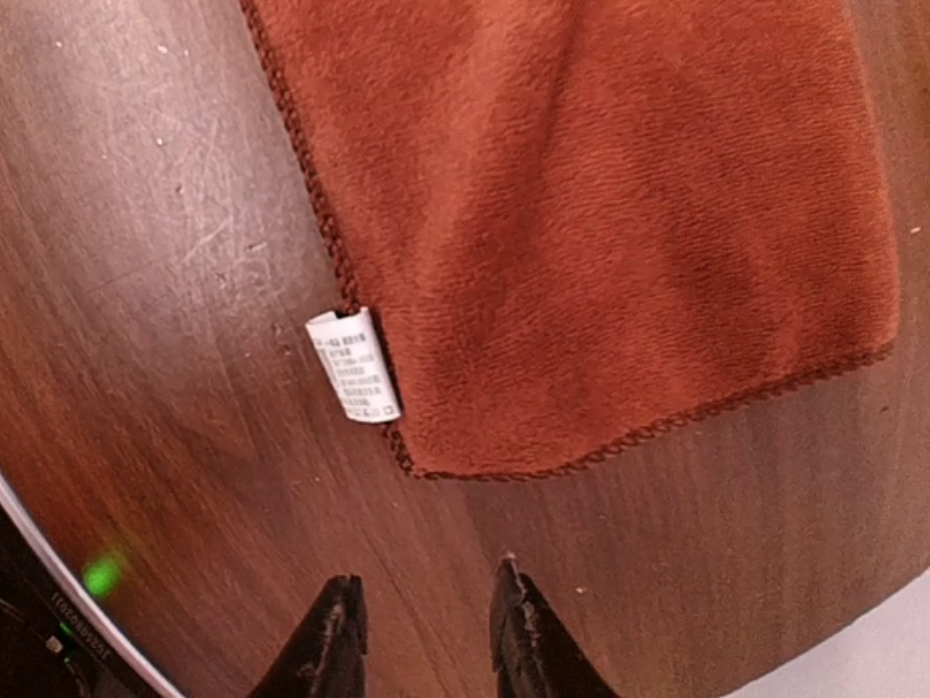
| the white tag seen at 346,343 depth along approach from fingertips | 46 mm |
| finger alignment to the rust-red towel seen at 583,139 | 34 mm right, 75 mm up |
| the white tag seen at 346,343 left or right of hand | left |
| camera depth of the rust-red towel seen at 583,139 | 115 mm |
